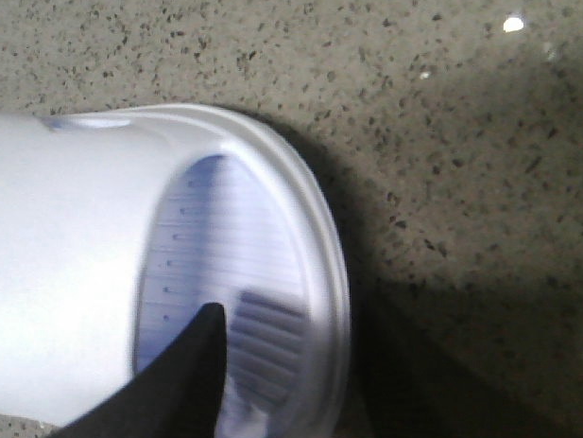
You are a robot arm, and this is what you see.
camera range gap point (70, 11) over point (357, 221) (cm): 6.4
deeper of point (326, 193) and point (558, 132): point (326, 193)
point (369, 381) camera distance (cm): 10.7
